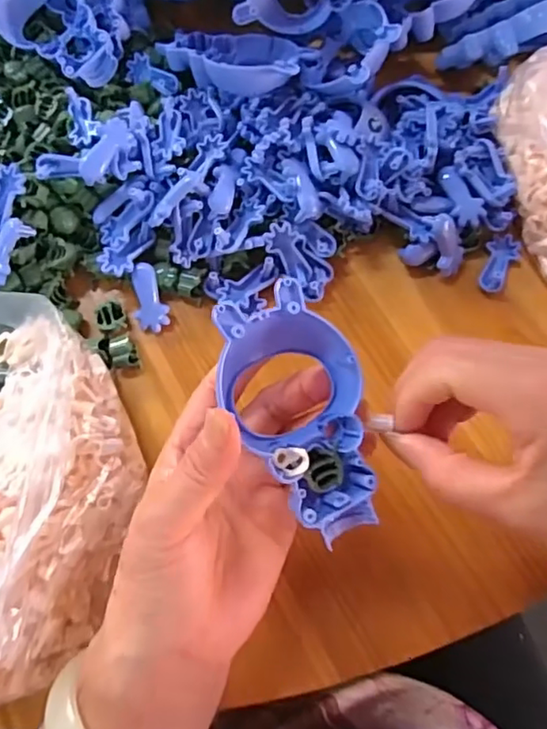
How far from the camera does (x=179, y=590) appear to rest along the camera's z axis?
9.45 inches

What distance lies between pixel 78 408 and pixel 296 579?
0.14 m

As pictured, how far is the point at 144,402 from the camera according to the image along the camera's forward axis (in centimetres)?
34.1

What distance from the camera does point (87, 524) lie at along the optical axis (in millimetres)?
288

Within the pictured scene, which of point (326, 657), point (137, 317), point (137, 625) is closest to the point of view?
point (137, 625)

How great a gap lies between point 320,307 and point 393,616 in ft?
0.54

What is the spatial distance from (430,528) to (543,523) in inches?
4.18

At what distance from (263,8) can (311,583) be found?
334mm

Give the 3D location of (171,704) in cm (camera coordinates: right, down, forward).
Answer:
(-4.1, 13.4, 25.4)

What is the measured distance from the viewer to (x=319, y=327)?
25.0 cm

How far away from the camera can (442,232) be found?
34.0 centimetres

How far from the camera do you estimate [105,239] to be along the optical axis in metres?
0.34

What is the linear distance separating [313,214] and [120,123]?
0.12m

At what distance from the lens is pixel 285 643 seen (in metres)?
0.31

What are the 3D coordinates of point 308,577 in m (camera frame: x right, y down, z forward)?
(0.017, 0.106, 0.319)

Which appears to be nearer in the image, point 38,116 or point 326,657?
point 326,657

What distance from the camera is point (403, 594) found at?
1.042ft

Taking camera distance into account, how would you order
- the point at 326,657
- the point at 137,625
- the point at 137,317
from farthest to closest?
the point at 137,317 > the point at 326,657 > the point at 137,625

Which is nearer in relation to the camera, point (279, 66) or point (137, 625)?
point (137, 625)

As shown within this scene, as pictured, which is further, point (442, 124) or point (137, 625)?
point (442, 124)

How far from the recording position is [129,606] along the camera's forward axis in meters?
0.24

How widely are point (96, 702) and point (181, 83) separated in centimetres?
33.2

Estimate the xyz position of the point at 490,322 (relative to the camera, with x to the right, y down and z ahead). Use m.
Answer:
(0.126, -0.026, 0.351)
